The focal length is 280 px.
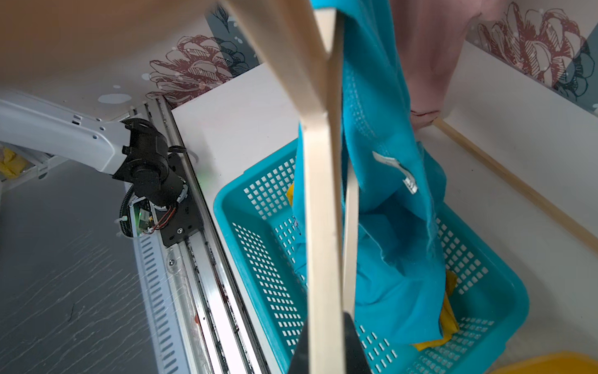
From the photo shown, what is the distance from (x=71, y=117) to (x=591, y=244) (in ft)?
2.529

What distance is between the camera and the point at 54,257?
57.8 cm

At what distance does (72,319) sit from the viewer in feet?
1.672

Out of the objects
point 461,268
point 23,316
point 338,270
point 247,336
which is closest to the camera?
point 338,270

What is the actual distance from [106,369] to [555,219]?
716 mm

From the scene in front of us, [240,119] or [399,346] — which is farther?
[240,119]

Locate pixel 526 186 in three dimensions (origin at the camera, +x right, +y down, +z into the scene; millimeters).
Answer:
(384, -1, 436)

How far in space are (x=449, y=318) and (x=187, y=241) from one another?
44.1 centimetres

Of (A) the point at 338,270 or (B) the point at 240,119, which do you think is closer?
(A) the point at 338,270

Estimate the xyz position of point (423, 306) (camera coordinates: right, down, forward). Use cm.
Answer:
(13.4, 11.8, 29.3)

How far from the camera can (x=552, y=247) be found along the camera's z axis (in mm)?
392

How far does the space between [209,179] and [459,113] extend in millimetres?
534

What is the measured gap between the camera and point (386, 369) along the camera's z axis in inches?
14.67

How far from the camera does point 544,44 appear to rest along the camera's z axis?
52.8 cm

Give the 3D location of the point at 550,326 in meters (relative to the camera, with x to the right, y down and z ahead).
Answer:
(0.335, 0.173, 0.352)

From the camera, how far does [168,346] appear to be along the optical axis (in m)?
0.456

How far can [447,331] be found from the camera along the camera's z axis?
12.80 inches

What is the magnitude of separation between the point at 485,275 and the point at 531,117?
0.369m

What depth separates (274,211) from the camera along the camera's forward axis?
50.5 cm

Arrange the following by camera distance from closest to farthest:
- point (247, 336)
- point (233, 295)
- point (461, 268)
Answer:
point (461, 268) < point (247, 336) < point (233, 295)

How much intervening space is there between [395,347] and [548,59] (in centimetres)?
62.9

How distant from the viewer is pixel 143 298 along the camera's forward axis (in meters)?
0.500

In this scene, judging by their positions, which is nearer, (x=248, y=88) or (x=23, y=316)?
(x=23, y=316)
